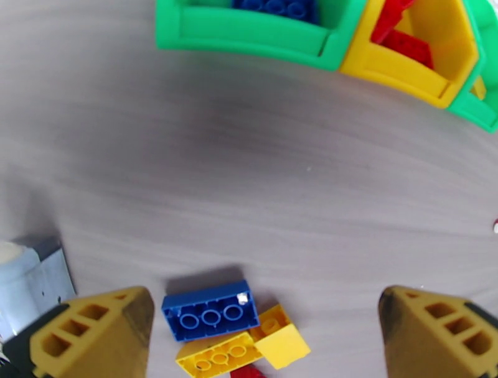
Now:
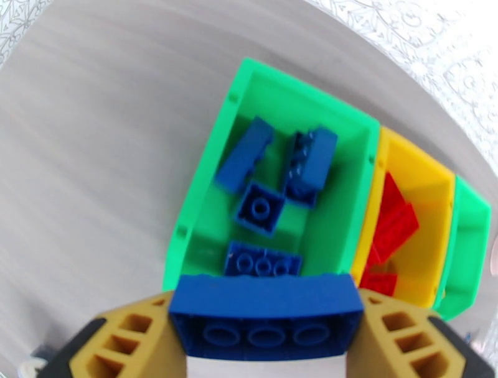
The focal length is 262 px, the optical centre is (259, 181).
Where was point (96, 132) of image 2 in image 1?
out of view
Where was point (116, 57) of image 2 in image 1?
out of view
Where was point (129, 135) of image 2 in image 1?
out of view
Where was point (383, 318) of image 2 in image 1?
on the gripper
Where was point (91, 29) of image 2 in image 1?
out of view
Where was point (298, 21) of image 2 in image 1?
out of view
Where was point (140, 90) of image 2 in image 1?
out of view
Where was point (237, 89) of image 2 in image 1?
out of view
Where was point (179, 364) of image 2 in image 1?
on the gripper
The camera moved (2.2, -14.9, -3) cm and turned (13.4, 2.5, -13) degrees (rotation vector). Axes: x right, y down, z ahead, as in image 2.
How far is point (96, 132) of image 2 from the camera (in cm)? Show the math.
In image 1: out of view, so can't triangulate
Estimated depth ≈ 20.5 cm
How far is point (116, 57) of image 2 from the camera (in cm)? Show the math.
In image 1: out of view, so can't triangulate
Estimated depth ≈ 21.6 cm
